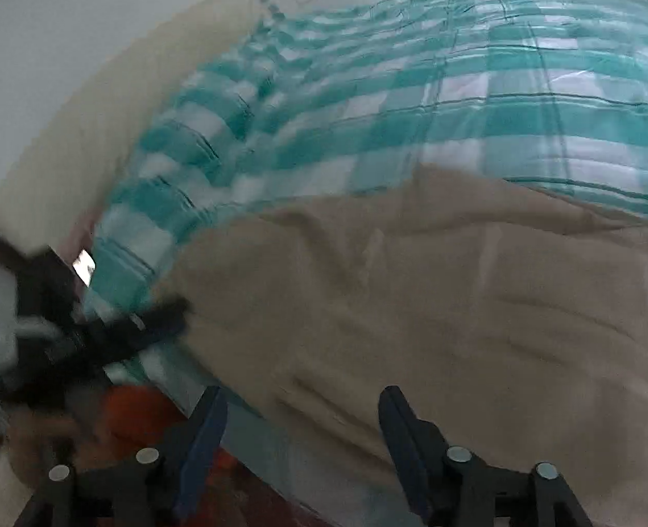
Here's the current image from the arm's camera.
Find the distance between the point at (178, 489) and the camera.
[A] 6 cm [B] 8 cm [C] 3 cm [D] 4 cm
[A] 6 cm
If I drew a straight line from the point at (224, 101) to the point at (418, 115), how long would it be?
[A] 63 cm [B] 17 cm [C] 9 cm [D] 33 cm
[A] 63 cm
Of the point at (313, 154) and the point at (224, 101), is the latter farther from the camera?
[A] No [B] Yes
[B] Yes
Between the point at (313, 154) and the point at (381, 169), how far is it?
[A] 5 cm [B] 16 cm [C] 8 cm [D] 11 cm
[B] 16 cm
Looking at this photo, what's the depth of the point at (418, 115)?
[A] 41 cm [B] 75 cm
[A] 41 cm
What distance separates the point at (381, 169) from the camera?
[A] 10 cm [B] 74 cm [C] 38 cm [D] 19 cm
[C] 38 cm
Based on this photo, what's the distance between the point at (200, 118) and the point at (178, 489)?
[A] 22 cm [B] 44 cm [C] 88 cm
[C] 88 cm
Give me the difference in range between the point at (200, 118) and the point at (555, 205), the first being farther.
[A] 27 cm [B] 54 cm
[B] 54 cm
